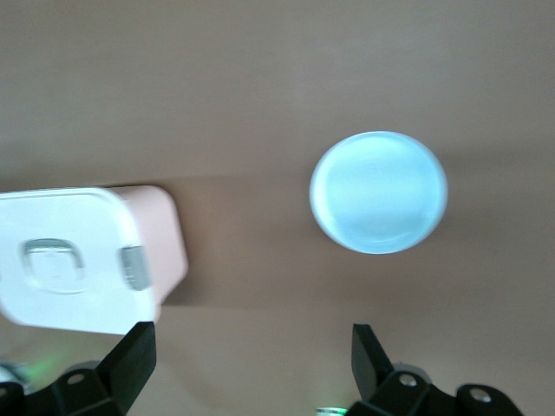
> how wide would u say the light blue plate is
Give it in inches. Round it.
8 inches
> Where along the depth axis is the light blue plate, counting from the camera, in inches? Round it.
20 inches
